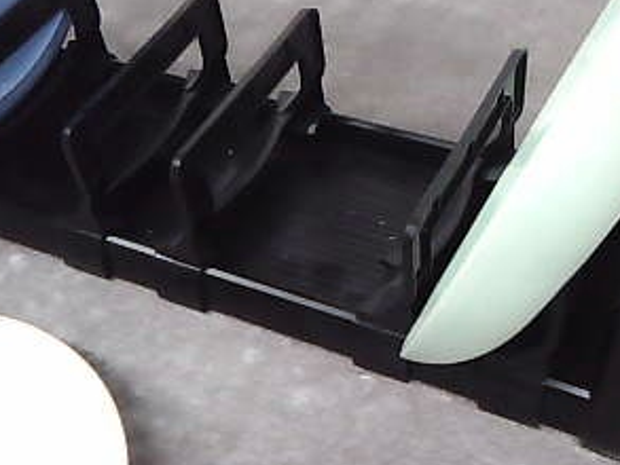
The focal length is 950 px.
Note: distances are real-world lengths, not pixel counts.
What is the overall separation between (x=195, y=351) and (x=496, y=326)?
0.539ft

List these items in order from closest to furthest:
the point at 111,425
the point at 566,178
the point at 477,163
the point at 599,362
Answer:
1. the point at 566,178
2. the point at 599,362
3. the point at 111,425
4. the point at 477,163

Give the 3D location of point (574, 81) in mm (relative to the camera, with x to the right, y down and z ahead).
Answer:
(64, -37, 233)

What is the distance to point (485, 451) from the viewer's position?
33.5 cm

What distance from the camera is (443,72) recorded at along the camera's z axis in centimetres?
49.4

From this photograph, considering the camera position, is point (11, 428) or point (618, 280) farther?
point (11, 428)

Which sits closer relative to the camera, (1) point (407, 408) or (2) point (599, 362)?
(2) point (599, 362)

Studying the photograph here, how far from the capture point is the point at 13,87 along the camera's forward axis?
470mm

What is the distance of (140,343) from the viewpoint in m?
0.397

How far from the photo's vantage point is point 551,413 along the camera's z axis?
1.088 ft

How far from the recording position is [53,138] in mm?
478

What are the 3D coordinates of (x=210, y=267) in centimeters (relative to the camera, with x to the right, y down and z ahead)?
(-4.0, 1.4, 39.0)

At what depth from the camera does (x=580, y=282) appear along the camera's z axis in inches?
11.90

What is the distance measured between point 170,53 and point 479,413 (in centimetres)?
20.2

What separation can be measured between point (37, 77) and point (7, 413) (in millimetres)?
186

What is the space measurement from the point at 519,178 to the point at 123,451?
0.583 ft

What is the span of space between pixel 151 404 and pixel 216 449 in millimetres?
36

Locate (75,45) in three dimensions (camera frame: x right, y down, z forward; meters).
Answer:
(-0.117, -0.093, 0.496)

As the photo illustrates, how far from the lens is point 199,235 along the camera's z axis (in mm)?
383

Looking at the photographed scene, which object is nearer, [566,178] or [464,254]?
[566,178]

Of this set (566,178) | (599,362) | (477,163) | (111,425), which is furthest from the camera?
(477,163)

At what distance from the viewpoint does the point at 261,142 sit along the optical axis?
43.2cm

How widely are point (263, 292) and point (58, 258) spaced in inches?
4.48
